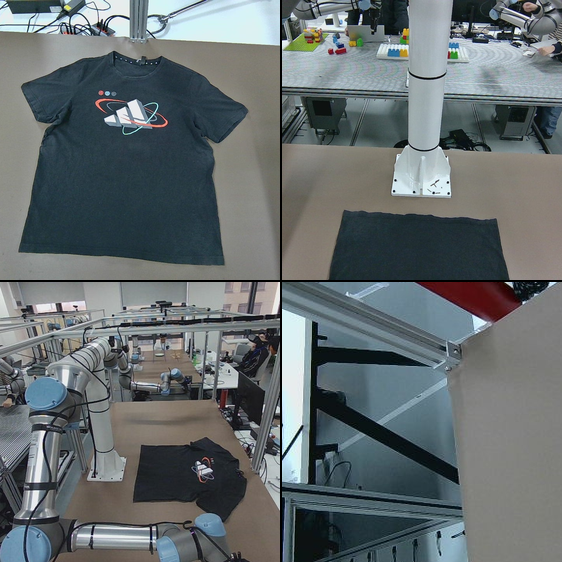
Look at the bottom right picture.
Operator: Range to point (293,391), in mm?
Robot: 1196 mm
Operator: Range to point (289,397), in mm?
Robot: 1202 mm
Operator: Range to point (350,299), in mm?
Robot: 602 mm
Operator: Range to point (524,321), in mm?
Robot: 611 mm
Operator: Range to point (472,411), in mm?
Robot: 664 mm
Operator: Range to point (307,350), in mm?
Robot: 1224 mm
